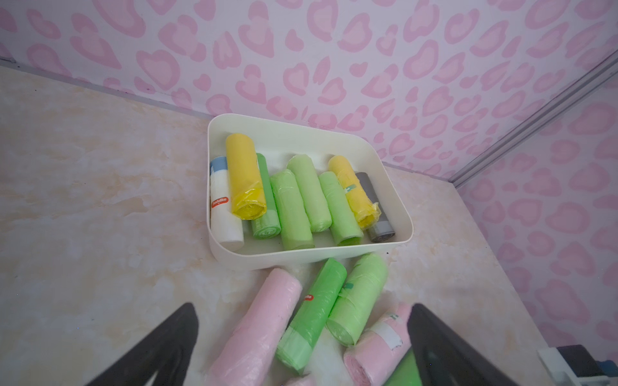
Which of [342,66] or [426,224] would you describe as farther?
[426,224]

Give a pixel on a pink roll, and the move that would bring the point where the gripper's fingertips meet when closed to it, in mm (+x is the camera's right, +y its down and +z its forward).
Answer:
[253, 330], offset (-56, 99, 154)

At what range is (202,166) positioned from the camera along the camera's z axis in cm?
39.7

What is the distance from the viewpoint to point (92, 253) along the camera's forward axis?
0.268 metres

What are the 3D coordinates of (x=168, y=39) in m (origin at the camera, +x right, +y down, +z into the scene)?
(-0.240, -0.256, 0.387)

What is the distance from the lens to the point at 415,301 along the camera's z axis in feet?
1.329

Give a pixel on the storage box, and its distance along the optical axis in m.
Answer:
(301, 258), 0.319 m

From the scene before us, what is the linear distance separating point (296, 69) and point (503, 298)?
674mm

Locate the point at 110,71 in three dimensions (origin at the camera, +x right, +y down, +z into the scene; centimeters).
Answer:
(-36.9, -21.8, 41.6)

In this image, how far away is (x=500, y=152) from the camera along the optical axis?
0.642 metres

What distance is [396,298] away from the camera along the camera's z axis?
1.290ft

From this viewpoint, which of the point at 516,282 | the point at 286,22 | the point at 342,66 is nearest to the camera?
the point at 286,22

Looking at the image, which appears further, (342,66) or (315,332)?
(342,66)

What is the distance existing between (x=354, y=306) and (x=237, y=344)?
161mm

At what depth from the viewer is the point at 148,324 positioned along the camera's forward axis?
251 millimetres

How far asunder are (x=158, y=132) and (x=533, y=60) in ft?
2.601

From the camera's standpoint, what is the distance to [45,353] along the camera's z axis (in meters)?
0.212

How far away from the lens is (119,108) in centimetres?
40.1

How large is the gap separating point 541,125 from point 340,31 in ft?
1.988
